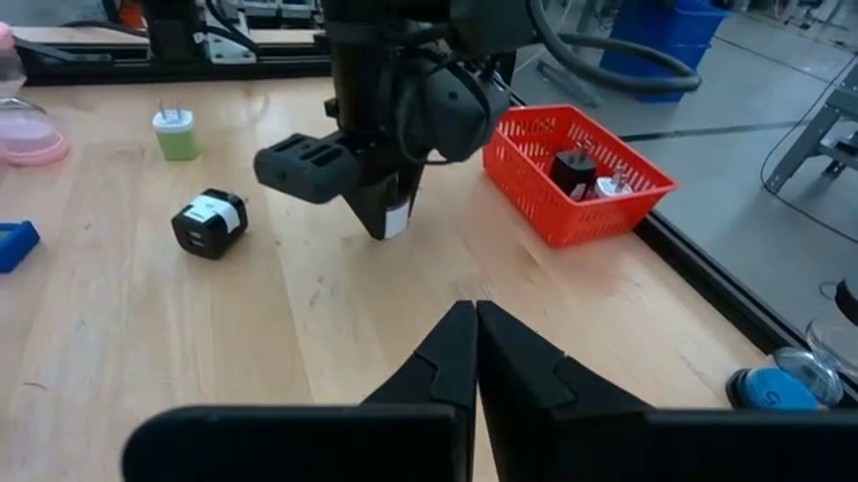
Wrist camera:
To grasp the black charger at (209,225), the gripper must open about 0.05 meters.
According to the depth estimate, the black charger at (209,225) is 0.29 meters from the camera.
